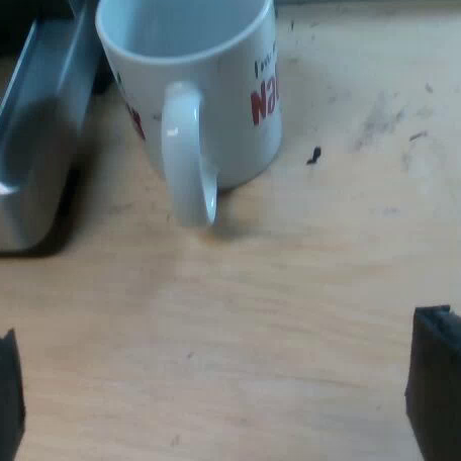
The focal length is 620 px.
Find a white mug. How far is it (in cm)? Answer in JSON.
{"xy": [188, 40], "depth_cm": 33.2}
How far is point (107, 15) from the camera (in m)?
0.29
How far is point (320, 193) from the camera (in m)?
0.33
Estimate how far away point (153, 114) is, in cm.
29.6
